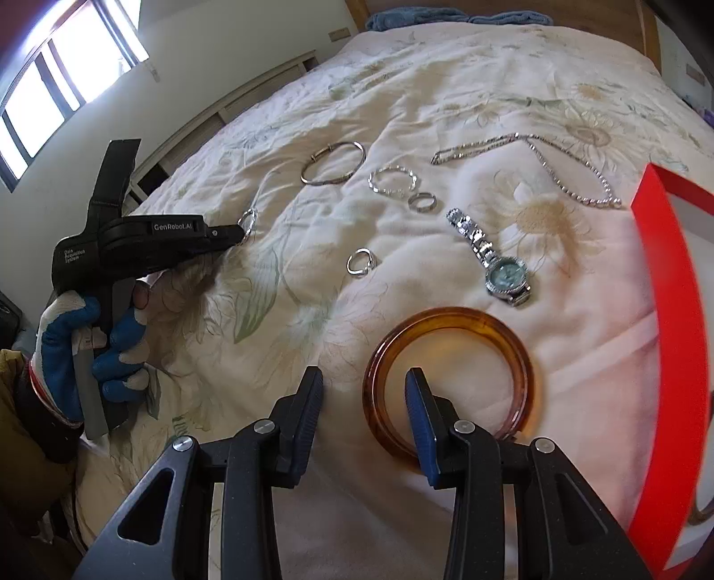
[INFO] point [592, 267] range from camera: 0.114m
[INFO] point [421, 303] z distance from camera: 0.139m
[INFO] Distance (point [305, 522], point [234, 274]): 0.187m
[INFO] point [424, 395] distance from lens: 0.094m
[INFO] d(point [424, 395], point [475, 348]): 0.044m
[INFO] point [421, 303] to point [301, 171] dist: 0.212m
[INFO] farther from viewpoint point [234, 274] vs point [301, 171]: Point [301, 171]
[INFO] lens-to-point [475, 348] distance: 0.123m
